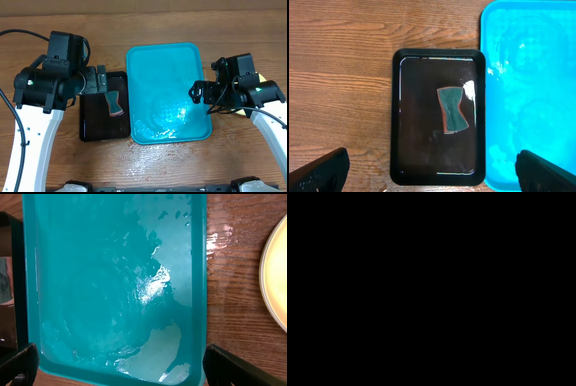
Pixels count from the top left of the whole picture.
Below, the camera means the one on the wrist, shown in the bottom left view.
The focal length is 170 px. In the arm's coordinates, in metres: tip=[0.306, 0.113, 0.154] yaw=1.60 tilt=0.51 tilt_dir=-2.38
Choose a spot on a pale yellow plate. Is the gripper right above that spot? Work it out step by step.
Pale yellow plate: pixel (277, 274)
Going straight down, the gripper lands at: (160, 308)
Gap right in the picture ≈ 0.127 m
Gap up in the picture ≈ 0.046 m
Picture right, in the arm's axes = (cos(yaw), sin(yaw)) = (cos(1.60), sin(1.60)) = (-0.029, 1.000)
Picture up, in the arm's axes = (-sin(yaw), cos(yaw)) = (-1.000, -0.029)
Move = gap right × picture right + gap up × picture up = 0.127 × (-0.029, 1.000) + 0.046 × (-1.000, -0.029) = (-0.050, 0.126) m
Goal = tip + move = (0.306, 0.113) + (-0.050, 0.126) = (0.256, 0.239) m
Length of the move = √((-0.050)² + 0.126²) = 0.136 m
Lined up (within 0.02 m)? 0.136 ≥ 0.02, so no
